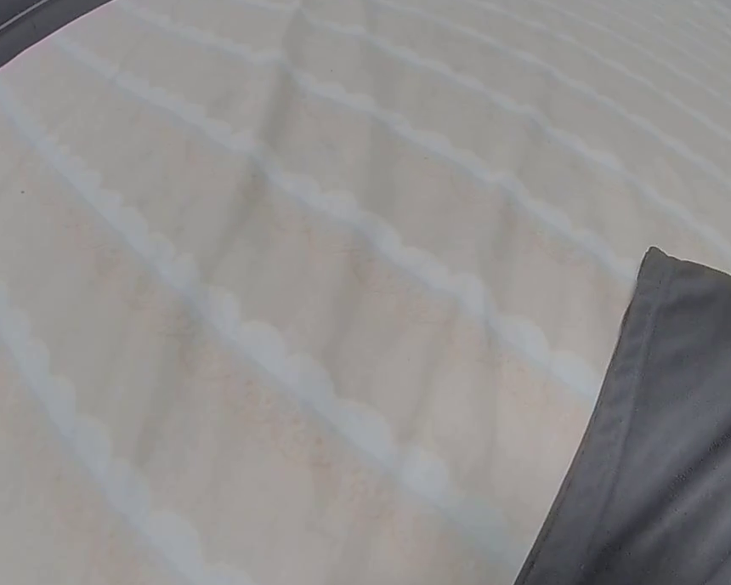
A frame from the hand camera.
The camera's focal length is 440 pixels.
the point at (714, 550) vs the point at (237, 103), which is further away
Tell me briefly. The point at (237, 103) is the farther one.
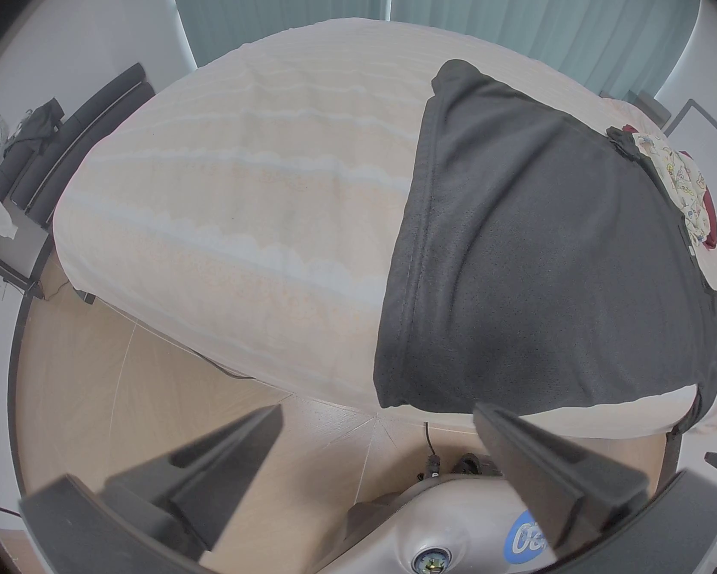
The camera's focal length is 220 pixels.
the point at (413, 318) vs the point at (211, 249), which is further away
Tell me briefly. The point at (211, 249) is the farther one.
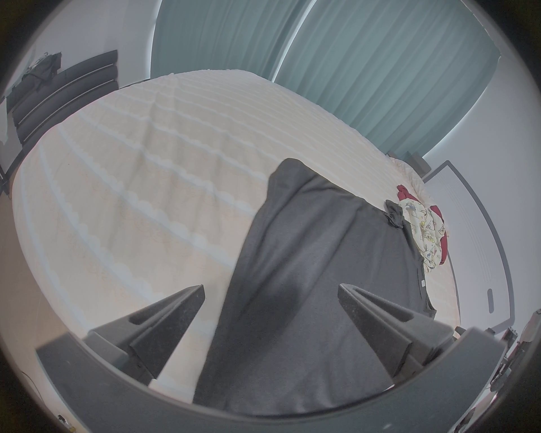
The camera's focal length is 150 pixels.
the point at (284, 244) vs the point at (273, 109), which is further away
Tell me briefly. The point at (273, 109) is the farther one.
